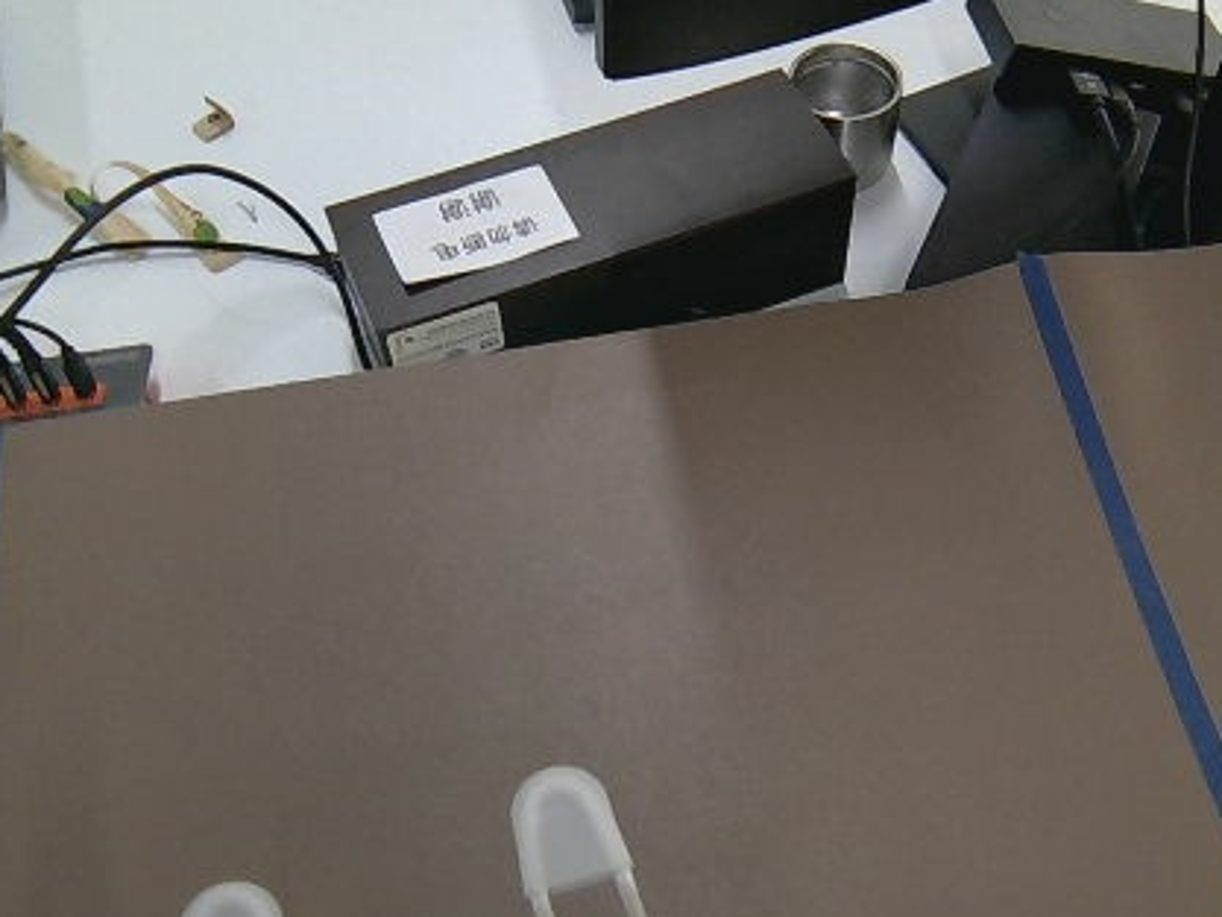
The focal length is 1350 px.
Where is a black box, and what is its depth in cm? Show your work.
Pixel: (707, 203)
Edge pixels: (360, 313), (845, 165)
Span in pixels = √((845 − 360)² + (313 − 165)²) = 507 px
True span ≈ 22.5 cm
Distance from the camera = focal length × true span / span in pixels = 1350 × 22.5 / 507 = 59.9 cm
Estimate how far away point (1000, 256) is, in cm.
62.4
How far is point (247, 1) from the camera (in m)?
0.77
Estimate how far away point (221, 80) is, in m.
0.74
